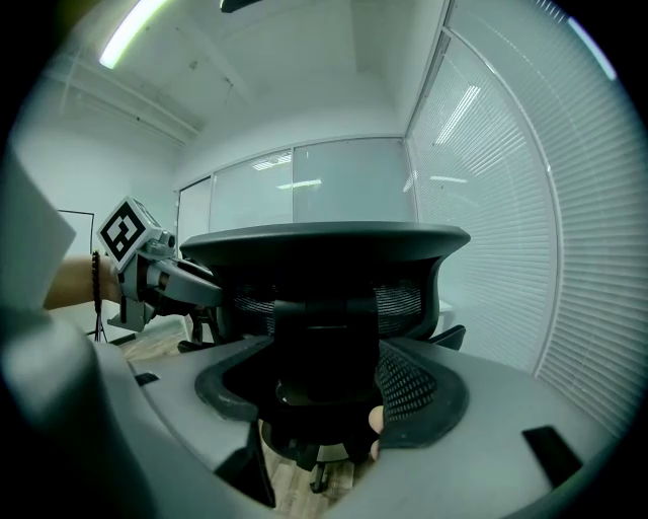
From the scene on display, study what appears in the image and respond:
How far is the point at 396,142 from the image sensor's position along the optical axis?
1.379 metres

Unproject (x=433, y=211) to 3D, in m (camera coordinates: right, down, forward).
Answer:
(0.845, -0.371, 1.033)

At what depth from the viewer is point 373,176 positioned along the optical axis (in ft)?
4.702

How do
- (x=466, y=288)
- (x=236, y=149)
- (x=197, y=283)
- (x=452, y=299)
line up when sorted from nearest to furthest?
(x=197, y=283), (x=466, y=288), (x=452, y=299), (x=236, y=149)

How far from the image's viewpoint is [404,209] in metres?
1.385

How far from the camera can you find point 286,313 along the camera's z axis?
0.272ft

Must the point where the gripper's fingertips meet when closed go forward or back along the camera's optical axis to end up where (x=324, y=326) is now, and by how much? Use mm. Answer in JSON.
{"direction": "back", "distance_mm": 26}

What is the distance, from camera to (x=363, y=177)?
1449 mm

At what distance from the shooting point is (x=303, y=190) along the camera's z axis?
1.555 meters

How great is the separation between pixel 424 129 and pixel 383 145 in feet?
1.822

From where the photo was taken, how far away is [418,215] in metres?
1.320

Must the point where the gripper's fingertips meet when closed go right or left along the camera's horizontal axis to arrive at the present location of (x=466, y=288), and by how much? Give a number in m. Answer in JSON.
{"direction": "right", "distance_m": 0.815}

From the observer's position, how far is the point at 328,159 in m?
1.508

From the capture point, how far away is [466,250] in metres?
0.699

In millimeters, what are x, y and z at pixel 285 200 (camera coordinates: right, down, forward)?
(-453, -639, 1589)

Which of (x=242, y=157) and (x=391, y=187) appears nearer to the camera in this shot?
(x=391, y=187)

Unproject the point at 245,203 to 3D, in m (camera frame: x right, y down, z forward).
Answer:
(-0.982, -0.671, 1.678)

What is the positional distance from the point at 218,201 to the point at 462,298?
2.709 m

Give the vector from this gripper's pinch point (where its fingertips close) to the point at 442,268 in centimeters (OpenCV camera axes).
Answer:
(85.1, 1.7, 84.5)

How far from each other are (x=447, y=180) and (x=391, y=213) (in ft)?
2.072

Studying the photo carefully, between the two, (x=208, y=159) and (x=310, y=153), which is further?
(x=208, y=159)

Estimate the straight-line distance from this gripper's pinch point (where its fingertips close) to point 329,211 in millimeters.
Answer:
1499

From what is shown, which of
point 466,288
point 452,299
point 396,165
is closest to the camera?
point 466,288

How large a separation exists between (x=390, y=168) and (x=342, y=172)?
1.654 feet

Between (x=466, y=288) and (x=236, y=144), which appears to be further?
(x=236, y=144)

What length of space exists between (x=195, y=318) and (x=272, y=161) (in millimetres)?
1811

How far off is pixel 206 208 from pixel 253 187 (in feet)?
2.925
